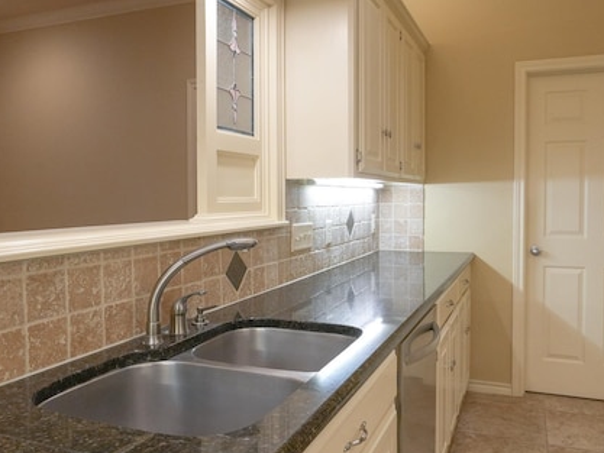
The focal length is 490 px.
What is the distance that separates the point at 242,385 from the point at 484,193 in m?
2.40

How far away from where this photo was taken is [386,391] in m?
1.30

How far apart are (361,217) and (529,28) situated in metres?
1.57

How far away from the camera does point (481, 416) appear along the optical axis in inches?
110

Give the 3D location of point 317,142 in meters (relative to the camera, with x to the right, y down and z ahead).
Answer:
(0.07, -0.34, 1.99)

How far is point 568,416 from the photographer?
109 inches

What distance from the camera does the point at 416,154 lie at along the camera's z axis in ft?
9.53

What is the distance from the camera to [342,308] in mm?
1676

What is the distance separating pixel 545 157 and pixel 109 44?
10.7ft

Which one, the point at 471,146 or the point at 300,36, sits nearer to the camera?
the point at 300,36

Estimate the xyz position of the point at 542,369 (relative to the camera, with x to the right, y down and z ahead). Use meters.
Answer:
(1.54, 0.92, 3.06)

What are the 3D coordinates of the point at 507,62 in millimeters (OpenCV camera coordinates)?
(1290, -1024, 2952)

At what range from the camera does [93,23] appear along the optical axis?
12.7 ft

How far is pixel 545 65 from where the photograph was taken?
9.39 ft

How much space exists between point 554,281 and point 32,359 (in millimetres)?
2899

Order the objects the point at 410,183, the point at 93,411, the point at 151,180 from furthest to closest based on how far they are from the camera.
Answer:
the point at 151,180
the point at 410,183
the point at 93,411

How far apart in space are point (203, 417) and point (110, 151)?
3.12 meters

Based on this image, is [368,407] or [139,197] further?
[139,197]

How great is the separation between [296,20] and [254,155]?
2.01 ft

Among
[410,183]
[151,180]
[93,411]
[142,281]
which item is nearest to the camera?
[93,411]

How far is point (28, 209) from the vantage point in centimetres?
424

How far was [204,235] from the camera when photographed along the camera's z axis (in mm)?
1545

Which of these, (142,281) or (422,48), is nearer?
(142,281)
